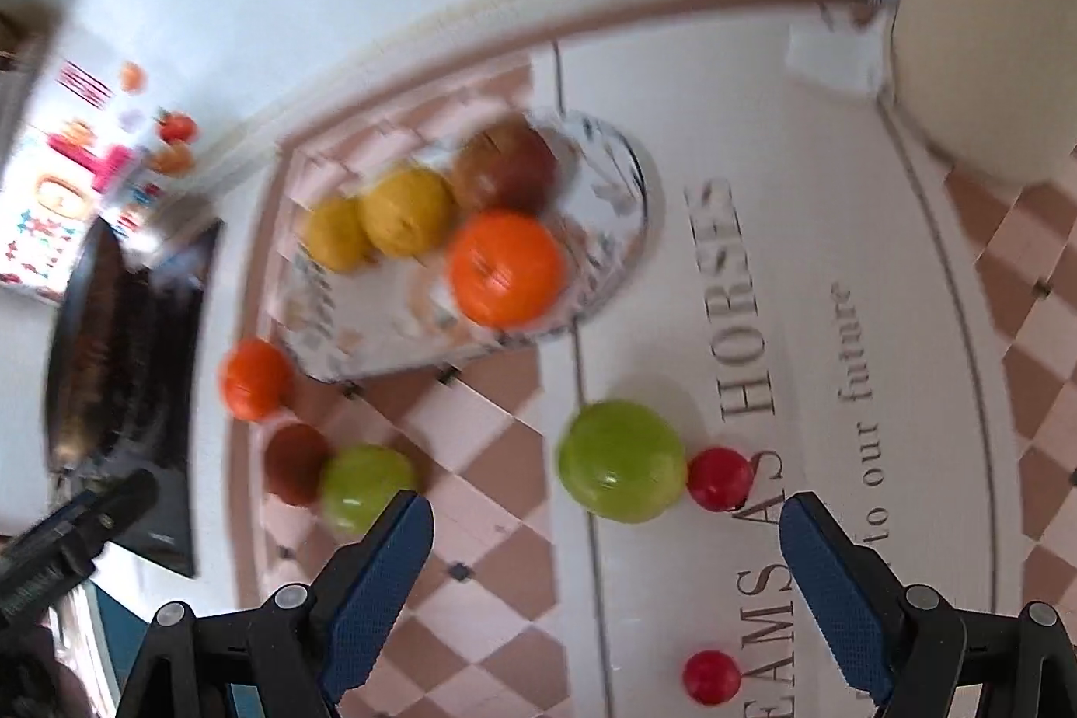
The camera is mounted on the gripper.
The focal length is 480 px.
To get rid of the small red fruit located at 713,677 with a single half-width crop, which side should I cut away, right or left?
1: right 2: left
1: right
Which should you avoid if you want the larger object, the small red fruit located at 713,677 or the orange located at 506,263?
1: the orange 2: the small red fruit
2: the small red fruit
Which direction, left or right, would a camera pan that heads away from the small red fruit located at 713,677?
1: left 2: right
1: left
